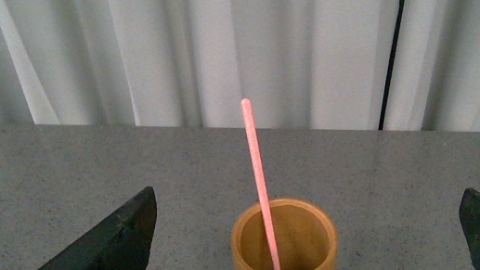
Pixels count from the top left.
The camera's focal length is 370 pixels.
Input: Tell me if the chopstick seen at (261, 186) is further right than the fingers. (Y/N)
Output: N.
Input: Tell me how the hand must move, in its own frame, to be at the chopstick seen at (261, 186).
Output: Left: 1.6 cm, down: 13.4 cm, forward: 16.0 cm.
